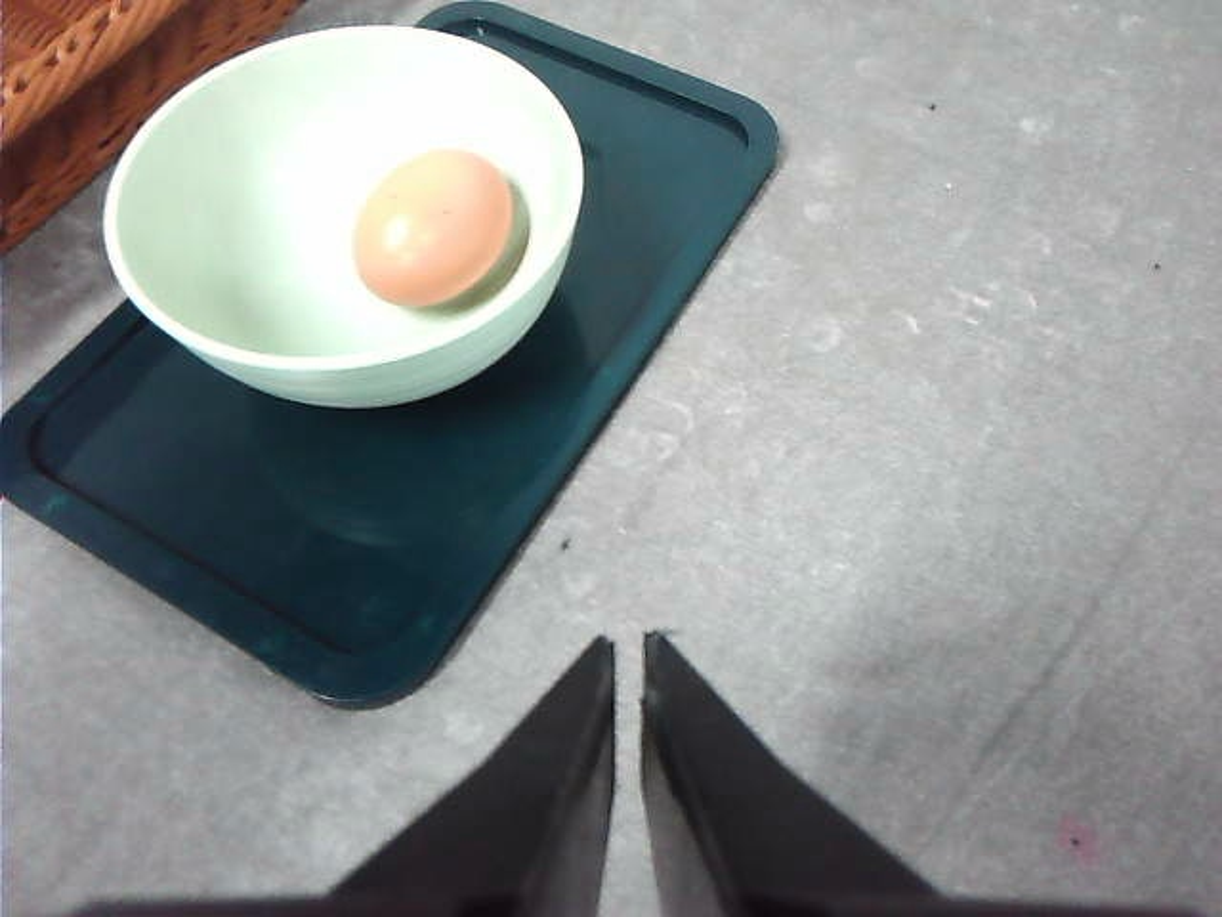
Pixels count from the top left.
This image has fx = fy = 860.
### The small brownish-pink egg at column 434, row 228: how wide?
Around 47 mm, I'd say.

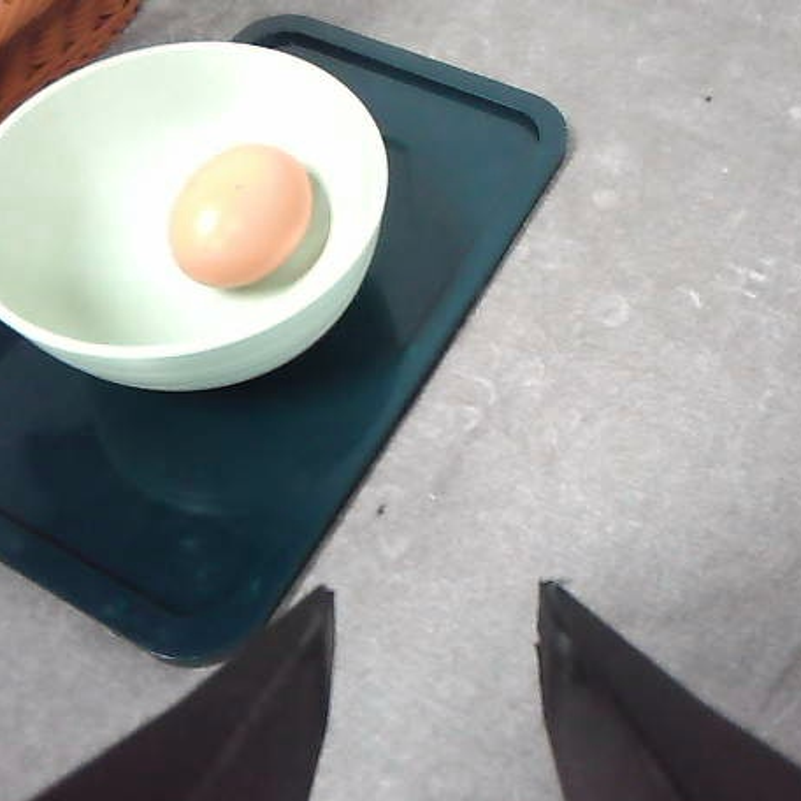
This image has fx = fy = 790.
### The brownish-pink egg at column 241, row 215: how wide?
Around 55 mm, I'd say.

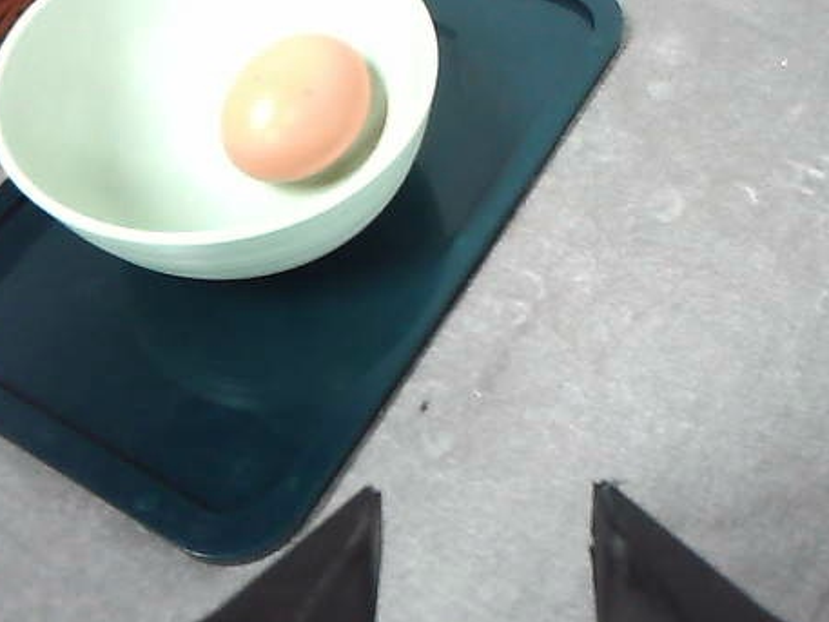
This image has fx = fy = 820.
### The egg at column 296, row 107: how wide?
Around 56 mm, I'd say.

